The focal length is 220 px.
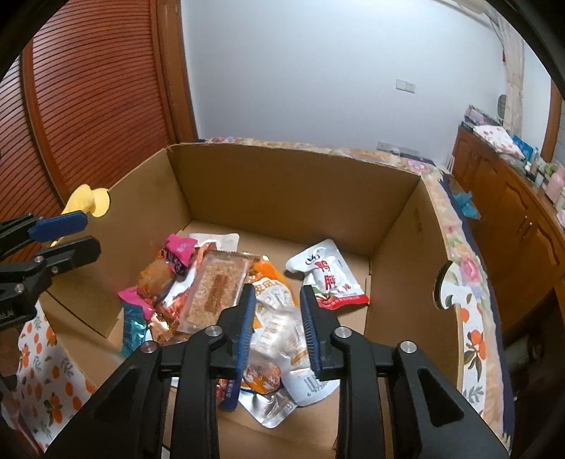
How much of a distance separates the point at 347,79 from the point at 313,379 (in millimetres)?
1897

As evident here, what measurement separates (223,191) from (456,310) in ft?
0.862

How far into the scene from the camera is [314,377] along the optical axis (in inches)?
5.76

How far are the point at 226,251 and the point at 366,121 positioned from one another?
1848mm

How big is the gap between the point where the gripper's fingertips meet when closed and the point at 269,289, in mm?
83

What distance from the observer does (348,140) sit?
1749mm

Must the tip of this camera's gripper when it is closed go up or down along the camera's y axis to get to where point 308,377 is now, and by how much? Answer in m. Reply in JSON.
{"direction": "down", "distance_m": 0.079}

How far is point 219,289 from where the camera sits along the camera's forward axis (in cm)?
19.6

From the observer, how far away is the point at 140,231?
230 millimetres

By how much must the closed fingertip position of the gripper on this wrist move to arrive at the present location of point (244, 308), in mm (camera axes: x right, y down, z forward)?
(-16, -2, -33)

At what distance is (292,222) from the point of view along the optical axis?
0.858ft

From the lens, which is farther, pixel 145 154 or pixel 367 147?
pixel 367 147

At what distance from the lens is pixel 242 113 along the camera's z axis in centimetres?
179.2

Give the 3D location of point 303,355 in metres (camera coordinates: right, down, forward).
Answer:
(0.022, 0.098, 0.156)

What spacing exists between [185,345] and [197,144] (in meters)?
0.229

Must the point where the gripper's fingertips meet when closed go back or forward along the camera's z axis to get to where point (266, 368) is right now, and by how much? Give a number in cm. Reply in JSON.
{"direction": "forward", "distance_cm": 2.9}

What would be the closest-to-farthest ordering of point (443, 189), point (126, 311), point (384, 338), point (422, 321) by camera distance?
point (422, 321)
point (384, 338)
point (126, 311)
point (443, 189)

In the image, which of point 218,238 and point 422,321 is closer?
point 422,321

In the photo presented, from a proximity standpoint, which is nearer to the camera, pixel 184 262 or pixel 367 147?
pixel 184 262

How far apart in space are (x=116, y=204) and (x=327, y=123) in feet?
6.124

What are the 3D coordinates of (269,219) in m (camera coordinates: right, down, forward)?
(-0.009, -0.018, 0.271)

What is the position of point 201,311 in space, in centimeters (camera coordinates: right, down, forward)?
(-6.9, 7.1, 18.1)

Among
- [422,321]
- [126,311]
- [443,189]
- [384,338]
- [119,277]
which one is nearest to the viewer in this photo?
[422,321]

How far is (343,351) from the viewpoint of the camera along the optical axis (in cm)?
6.8

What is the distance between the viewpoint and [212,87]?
1638mm

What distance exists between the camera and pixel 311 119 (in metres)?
1.697

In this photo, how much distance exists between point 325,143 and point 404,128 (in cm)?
74.6
